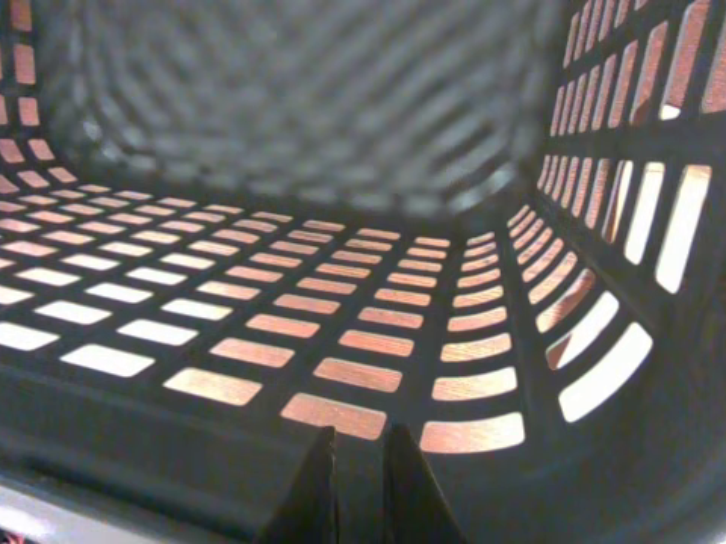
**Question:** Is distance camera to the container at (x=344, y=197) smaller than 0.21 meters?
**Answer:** nope

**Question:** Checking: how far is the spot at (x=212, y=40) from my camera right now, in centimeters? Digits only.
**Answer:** 33.5

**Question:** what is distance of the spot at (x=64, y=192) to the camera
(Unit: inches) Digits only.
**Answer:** 13.4

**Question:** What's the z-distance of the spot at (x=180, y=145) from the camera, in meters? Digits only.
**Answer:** 0.360

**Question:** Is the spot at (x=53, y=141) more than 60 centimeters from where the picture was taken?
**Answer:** nope

